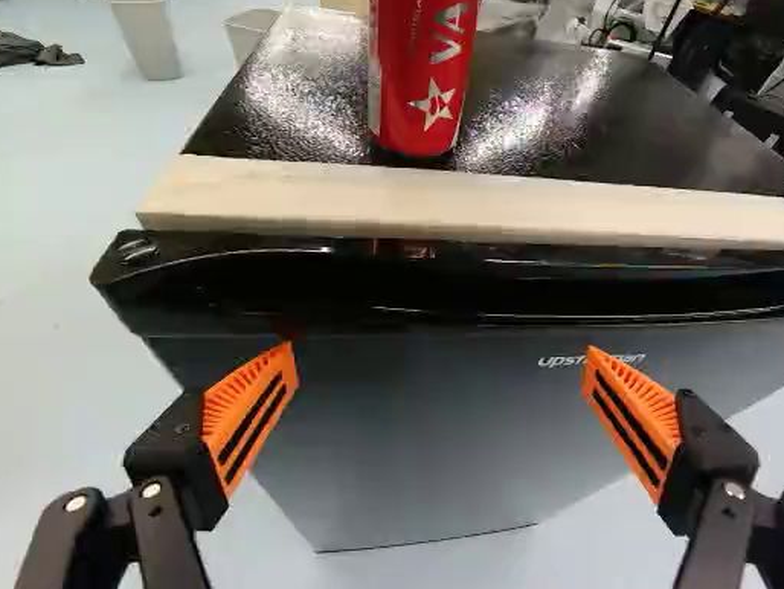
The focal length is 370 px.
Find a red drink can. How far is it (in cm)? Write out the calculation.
Pixel: (426, 38)
Edge pixels: (372, 38), (473, 38)
Apparent span = 473 - 372 = 101 px
Actual span ≈ 5.4 cm
Distance from the camera = focal length × actual span / apparent span = 370 × 5.4 / 101 = 19.8 cm
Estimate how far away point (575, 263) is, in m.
0.196
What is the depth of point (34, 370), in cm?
83.2
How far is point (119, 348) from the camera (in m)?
0.904
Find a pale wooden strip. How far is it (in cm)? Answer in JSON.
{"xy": [490, 206], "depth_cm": 20.8}
